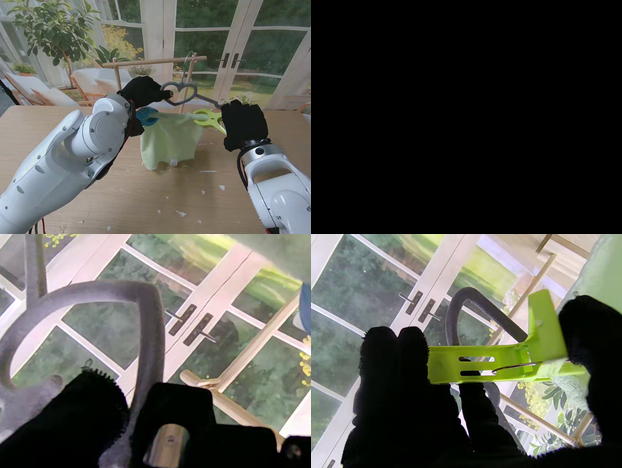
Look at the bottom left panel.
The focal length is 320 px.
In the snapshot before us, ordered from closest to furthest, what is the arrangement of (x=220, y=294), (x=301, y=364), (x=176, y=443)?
(x=176, y=443) → (x=301, y=364) → (x=220, y=294)

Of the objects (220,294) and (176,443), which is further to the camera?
(220,294)

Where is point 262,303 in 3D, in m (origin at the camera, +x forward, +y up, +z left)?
(0.556, 0.086, -0.193)

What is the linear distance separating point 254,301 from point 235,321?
0.170ft

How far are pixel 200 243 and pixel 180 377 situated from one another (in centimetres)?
30.2

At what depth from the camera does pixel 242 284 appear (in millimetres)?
591

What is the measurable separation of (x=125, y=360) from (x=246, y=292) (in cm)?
25.7

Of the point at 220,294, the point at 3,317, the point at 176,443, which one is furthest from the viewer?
the point at 3,317

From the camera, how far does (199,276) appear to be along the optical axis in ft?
2.08

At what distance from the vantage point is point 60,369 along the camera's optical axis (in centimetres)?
66.0

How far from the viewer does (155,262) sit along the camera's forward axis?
2.267 feet

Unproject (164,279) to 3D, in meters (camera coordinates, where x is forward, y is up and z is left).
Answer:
(0.662, 0.141, -0.023)

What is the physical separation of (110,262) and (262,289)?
340mm

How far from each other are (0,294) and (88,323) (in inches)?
11.30

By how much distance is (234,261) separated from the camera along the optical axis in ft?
2.04

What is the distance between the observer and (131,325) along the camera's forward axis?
0.65m

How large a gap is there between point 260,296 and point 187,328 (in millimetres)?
145

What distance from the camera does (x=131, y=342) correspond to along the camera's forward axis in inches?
24.64

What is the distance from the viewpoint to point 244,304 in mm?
567

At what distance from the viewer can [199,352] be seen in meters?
0.55

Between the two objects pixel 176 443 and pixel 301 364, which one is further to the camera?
pixel 301 364

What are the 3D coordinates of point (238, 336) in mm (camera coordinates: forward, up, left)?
(539, 26, -146)

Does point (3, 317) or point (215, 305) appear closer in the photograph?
point (215, 305)
